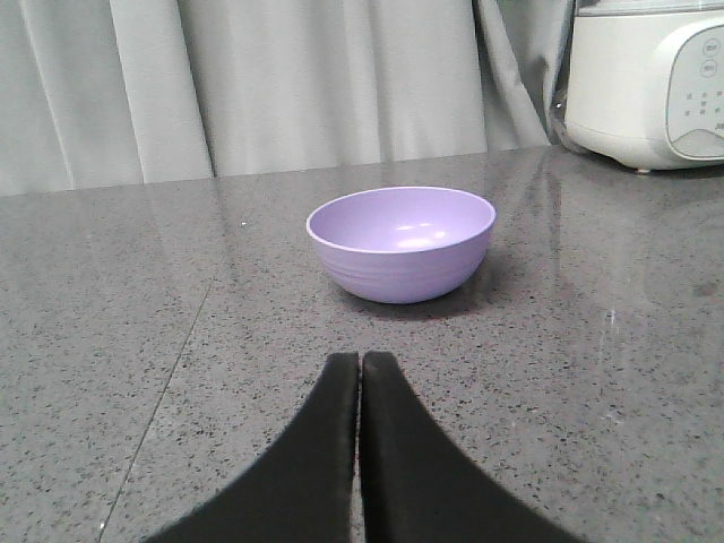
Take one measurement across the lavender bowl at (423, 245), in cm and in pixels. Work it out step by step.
Actual size ≈ 11.3 cm
Edges: (315, 245), (488, 245)
Size in the image = 488 − 315 = 173 px
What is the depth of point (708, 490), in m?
0.234
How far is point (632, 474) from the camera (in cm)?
24.5
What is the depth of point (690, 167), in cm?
61.0
